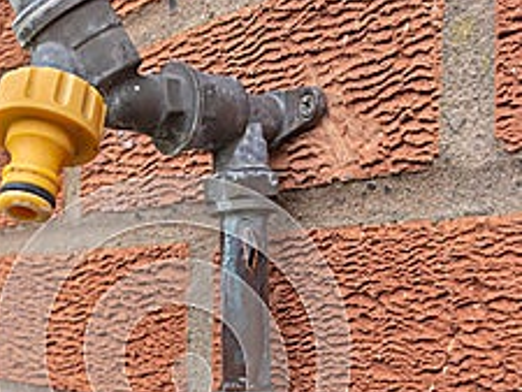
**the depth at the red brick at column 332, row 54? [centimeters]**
61.4cm

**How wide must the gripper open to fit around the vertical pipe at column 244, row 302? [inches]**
0.6in

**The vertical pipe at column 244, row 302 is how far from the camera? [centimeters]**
60.8cm

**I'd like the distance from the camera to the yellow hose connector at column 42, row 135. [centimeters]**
52.5cm

